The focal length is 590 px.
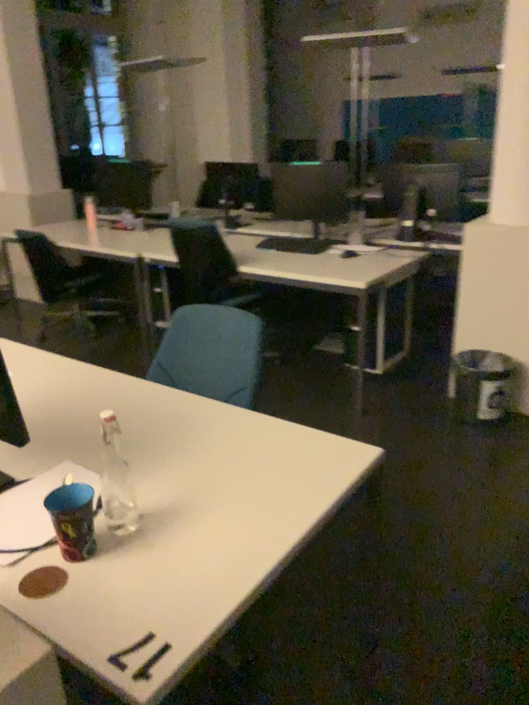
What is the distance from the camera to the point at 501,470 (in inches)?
102

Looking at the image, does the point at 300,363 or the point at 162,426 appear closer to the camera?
the point at 162,426

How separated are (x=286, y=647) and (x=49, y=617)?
1.00m

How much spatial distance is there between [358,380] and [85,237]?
2472 millimetres

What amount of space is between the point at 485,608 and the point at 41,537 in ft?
4.69

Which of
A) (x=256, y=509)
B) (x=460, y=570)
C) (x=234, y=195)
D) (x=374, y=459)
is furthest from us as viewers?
(x=234, y=195)

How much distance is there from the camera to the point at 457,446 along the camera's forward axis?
2.79 m

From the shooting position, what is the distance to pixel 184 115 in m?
4.45

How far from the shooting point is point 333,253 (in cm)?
355

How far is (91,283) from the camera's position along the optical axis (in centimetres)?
444

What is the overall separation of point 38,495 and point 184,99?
12.5ft

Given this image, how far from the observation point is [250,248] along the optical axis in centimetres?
374

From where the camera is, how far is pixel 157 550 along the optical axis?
1.10 metres

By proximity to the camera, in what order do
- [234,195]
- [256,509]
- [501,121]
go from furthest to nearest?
1. [234,195]
2. [501,121]
3. [256,509]

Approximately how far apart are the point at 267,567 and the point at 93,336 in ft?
12.1

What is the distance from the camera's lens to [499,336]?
3.03 m

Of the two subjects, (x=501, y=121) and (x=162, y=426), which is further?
(x=501, y=121)

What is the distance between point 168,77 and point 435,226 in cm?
227

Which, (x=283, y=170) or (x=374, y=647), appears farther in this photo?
(x=283, y=170)

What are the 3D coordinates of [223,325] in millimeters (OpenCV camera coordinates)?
(-122, -60, 1797)

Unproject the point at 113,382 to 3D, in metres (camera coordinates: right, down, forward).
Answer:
(-0.47, 0.12, 1.83)

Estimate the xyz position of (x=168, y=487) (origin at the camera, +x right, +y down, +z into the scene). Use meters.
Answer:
(-0.21, 0.31, 1.29)

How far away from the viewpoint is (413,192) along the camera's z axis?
12.4ft
